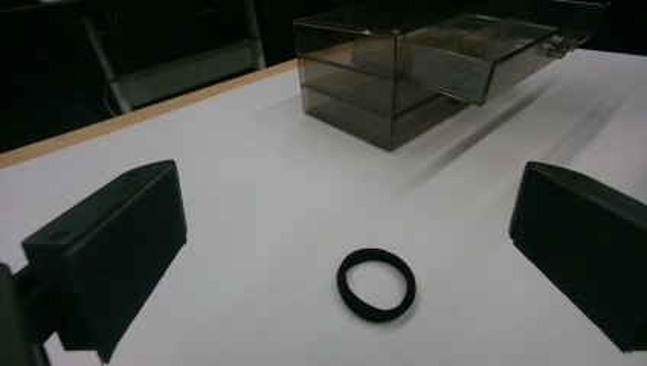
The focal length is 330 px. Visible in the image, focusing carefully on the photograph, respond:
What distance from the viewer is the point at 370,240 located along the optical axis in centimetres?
22.8

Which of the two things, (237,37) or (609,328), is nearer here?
(609,328)

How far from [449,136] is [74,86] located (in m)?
1.697

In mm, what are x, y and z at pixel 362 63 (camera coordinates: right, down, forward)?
(34, -106, 290)

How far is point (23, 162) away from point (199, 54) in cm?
149.4

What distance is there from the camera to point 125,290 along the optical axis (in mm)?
66

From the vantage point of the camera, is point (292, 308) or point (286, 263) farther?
point (286, 263)

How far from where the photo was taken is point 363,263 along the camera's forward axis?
0.695 feet

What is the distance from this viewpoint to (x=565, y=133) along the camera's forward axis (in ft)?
1.048

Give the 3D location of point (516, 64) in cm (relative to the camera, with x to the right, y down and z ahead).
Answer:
(13.7, -8.5, 23.4)

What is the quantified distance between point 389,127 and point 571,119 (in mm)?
201

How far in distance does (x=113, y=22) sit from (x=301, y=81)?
5.234 ft

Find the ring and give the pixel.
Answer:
(376,282)

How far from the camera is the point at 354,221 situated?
243 mm

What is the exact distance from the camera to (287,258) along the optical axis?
0.220 meters

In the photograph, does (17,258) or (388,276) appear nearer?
(388,276)

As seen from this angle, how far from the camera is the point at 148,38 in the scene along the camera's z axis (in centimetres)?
160.8

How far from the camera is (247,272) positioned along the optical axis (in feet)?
0.699
